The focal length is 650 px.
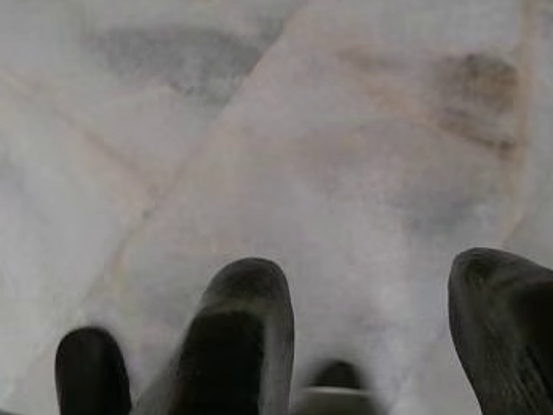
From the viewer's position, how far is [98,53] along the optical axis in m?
0.717

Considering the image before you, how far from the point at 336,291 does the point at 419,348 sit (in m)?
0.100

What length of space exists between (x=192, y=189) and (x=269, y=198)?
3.22 inches

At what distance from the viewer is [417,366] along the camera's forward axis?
2.071 feet

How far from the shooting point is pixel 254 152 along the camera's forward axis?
0.680 metres

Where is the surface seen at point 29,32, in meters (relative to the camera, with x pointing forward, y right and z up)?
(0.731, -0.274, 0.194)

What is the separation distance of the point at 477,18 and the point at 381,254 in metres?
0.271

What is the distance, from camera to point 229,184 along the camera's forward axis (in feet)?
2.228

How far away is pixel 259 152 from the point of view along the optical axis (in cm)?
68.0

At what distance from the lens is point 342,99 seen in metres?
0.677

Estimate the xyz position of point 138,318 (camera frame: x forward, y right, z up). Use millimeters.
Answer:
(672, -142, -115)

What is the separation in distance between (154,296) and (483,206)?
349mm

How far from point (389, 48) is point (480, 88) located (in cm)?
10.4

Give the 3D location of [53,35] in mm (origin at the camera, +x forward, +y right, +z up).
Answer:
(726, -246, 190)

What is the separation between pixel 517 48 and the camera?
0.663 m

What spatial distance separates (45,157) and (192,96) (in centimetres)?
17.2

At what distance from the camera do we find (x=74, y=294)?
0.683m

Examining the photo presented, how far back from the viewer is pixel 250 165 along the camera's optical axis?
67.9 cm
